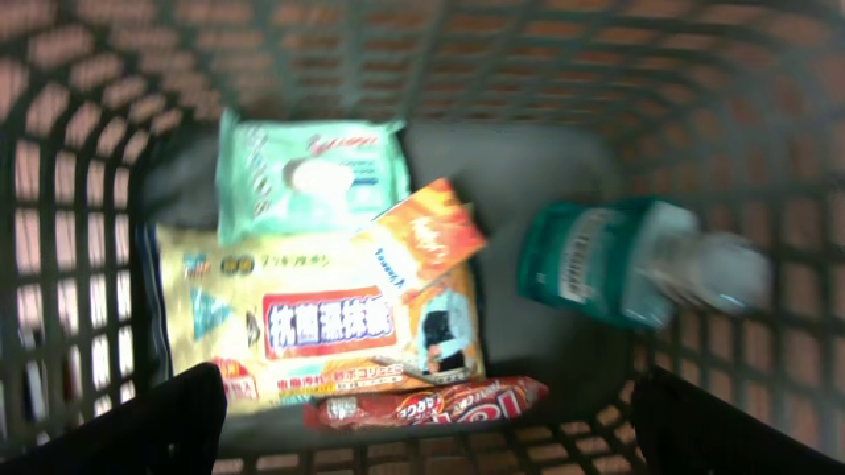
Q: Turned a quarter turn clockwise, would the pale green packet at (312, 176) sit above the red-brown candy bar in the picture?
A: Yes
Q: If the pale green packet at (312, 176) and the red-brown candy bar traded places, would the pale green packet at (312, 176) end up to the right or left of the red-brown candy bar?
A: Right
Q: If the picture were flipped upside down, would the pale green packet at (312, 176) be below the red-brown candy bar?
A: Yes
